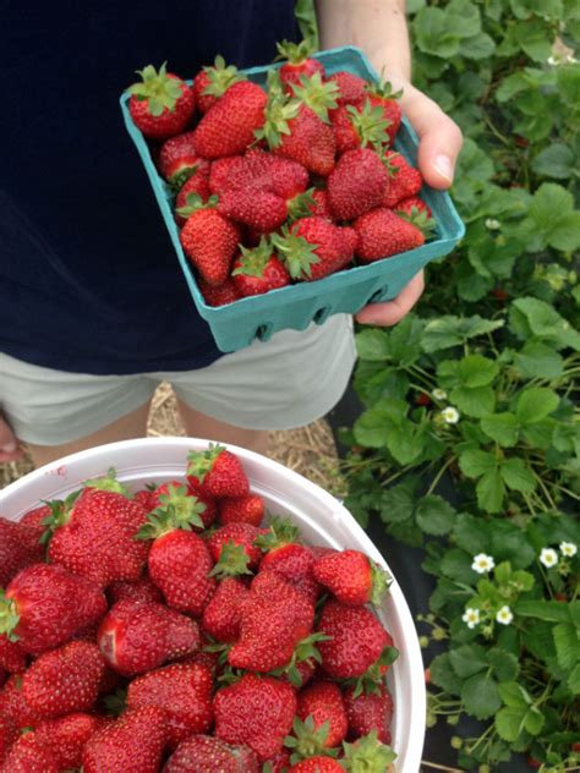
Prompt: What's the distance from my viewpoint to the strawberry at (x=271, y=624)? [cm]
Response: about 48.4 cm

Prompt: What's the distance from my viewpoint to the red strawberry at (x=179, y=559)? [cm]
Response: about 50.1 cm

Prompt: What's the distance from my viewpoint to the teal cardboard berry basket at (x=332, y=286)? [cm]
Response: about 53.0 cm

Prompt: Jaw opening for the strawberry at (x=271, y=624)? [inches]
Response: about 1.5 in

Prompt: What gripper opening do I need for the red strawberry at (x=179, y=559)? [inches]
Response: about 1.0 in

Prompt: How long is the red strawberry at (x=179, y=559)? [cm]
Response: about 4.7 cm

